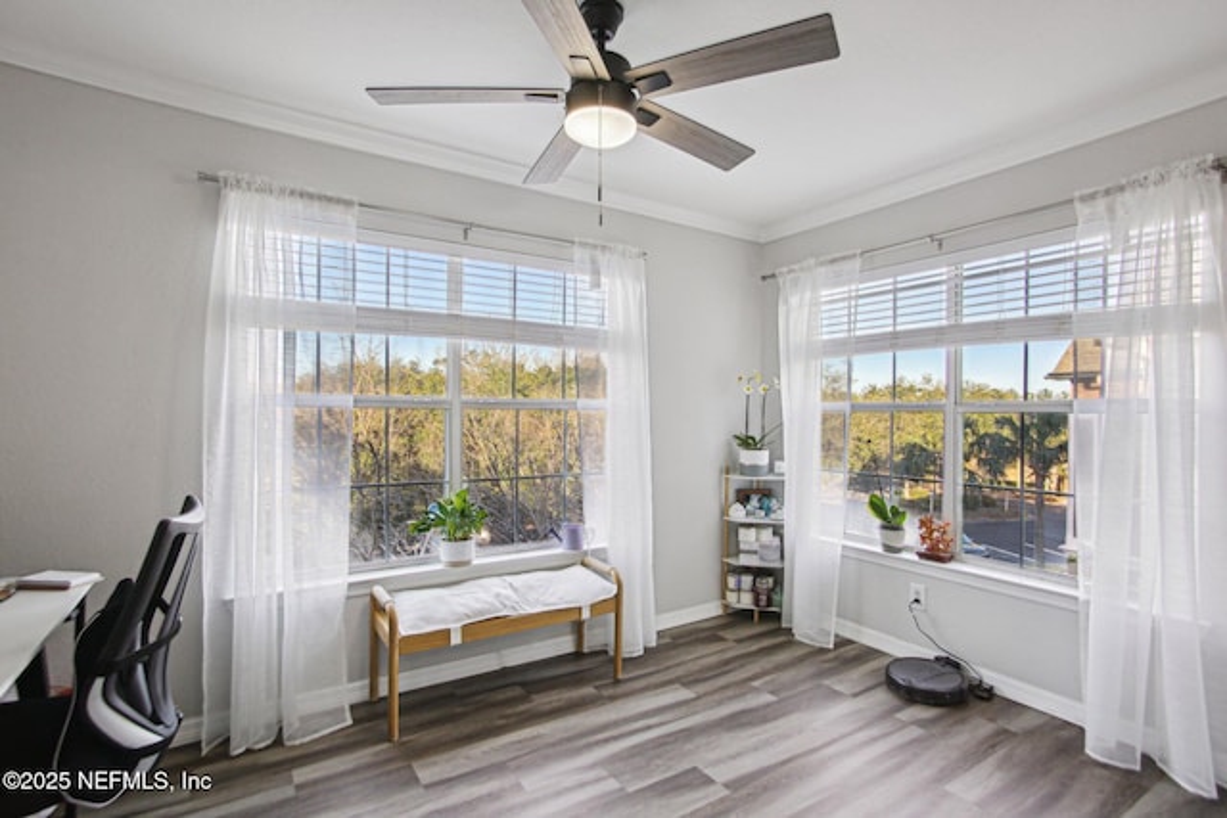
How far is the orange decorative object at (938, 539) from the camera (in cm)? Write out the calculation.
Edge pixels: (933, 516), (933, 561)
True size ≈ 25.0 cm
Size in pixels = 561 − 516 = 45 px
Focal length ≈ 600 px
Distance = focal length × true size / size in pixels = 600 × 25.0 / 45 = 333.3 cm
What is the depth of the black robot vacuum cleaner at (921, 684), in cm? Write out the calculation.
Edge pixels: (885, 678), (969, 684)
True size ≈ 41.5 cm
Size in pixels = √((969 − 885)² + (684 − 678)²) = 84 px
Distance = focal length × true size / size in pixels = 600 × 41.5 / 84 = 296.4 cm
